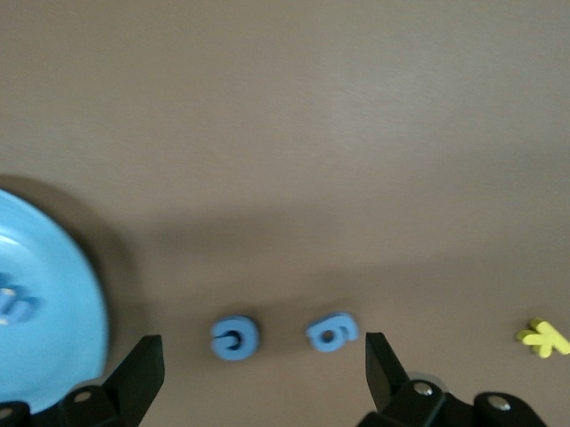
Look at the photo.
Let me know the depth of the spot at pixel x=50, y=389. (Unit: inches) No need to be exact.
10 inches
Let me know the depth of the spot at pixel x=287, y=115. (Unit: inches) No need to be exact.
9 inches
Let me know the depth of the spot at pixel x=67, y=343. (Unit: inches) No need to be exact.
10 inches
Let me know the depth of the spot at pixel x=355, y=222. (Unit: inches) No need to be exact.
10 inches
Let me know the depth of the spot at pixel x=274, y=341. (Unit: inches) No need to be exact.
10 inches
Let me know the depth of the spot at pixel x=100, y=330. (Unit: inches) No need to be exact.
9 inches
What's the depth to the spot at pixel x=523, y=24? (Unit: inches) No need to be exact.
9 inches
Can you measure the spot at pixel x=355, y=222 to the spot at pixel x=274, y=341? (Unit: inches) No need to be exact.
4 inches
